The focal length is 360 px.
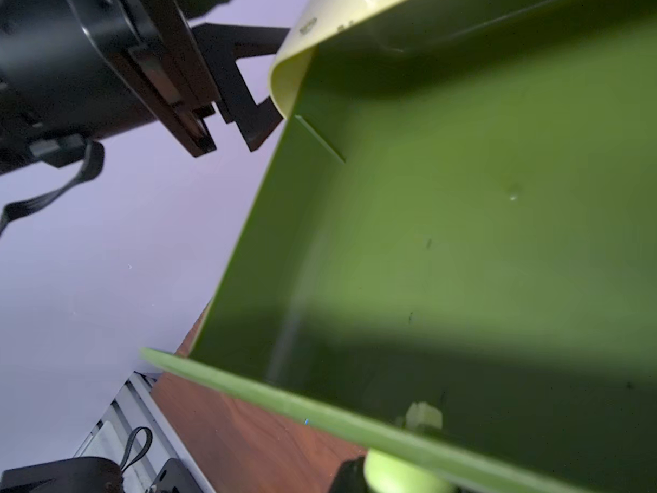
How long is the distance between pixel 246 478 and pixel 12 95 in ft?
1.061

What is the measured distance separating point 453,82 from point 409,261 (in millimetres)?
73

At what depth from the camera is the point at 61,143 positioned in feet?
0.592

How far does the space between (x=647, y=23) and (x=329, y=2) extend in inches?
4.20

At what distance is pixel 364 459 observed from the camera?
86 mm

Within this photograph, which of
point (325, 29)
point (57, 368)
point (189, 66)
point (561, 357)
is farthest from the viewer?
point (57, 368)

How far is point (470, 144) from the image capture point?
0.130 m

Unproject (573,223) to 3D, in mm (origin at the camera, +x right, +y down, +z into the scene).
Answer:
(73, -7, 98)

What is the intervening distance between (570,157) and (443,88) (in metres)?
0.062

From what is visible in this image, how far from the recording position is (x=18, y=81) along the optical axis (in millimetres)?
166

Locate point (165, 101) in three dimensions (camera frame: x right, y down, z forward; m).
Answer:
(-0.066, -0.056, 0.172)

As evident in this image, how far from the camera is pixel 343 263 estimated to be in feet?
0.495

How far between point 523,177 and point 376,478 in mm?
94

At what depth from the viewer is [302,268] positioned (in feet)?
0.518

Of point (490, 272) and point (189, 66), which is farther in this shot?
point (189, 66)

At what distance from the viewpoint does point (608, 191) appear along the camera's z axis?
0.094m

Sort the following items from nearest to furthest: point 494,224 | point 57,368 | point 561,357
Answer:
point 561,357 < point 494,224 < point 57,368

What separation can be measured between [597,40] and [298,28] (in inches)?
4.21

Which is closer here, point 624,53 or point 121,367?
point 624,53

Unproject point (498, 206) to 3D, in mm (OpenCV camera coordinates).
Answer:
(57, -12, 114)

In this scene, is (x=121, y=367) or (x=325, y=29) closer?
(x=325, y=29)

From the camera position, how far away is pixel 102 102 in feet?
0.570

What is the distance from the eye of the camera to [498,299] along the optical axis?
0.105m
